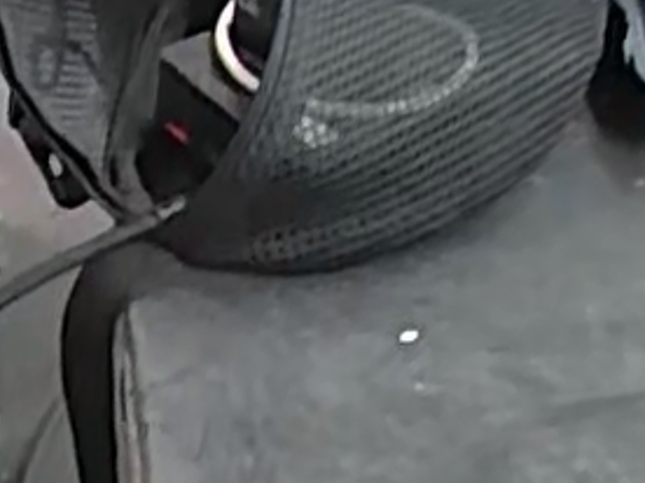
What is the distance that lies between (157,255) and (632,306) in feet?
0.443

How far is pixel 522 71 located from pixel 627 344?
9.5 cm

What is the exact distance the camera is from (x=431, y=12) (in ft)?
1.562

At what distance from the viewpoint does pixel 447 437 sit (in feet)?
1.289

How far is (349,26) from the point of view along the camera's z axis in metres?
0.439

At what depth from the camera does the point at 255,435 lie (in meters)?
0.383

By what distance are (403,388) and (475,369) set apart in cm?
2.2

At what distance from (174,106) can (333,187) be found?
2.69 inches

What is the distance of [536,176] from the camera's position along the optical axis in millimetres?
457

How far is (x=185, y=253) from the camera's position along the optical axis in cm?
41.9

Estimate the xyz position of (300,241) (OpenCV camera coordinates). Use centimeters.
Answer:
(-0.6, 0.0, 41.7)

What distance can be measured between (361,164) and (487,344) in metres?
0.061

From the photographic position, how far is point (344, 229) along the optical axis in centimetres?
42.2

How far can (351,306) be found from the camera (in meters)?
0.422

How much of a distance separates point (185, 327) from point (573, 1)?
7.17 inches

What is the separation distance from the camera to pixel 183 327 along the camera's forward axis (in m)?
0.408

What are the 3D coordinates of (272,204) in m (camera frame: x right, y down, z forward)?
(-0.014, -0.010, 0.410)

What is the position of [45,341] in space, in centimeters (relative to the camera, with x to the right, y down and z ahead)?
(-28.1, 10.2, 150.4)
